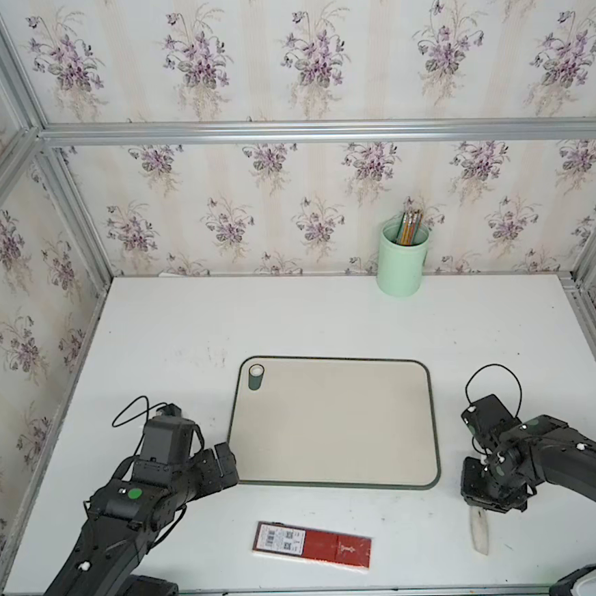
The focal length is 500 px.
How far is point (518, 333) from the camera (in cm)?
112.7
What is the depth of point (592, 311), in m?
1.229
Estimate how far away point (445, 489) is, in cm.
90.0
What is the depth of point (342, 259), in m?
1.242
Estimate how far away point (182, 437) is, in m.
0.655
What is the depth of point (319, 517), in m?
0.862
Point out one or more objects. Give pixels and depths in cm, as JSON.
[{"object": "red rectangular box", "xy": [335, 547], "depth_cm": 81.2}, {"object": "wooden chopsticks in cup", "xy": [410, 221], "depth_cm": 110.6}, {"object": "mint green utensil cup", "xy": [400, 266], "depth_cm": 114.0}]
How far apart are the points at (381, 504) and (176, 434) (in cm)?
40.9
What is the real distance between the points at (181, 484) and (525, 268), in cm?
98.9
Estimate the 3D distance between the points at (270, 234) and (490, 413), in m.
0.681
